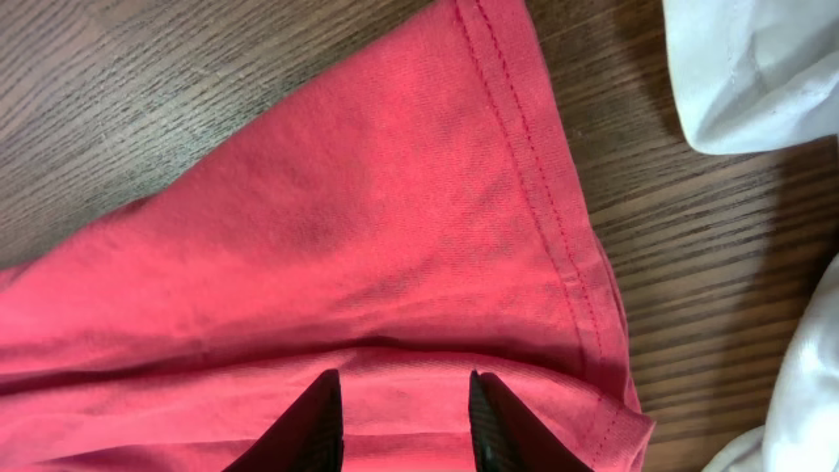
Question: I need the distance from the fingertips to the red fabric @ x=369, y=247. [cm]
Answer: 6.6 cm.

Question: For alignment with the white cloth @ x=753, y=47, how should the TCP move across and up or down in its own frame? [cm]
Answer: Right by 8.7 cm, up by 7.0 cm.

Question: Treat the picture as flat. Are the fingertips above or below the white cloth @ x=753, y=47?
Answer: Below.

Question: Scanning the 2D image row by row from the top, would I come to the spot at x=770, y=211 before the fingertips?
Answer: Yes.

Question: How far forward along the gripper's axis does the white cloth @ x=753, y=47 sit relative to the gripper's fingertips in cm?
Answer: 4.8 cm.

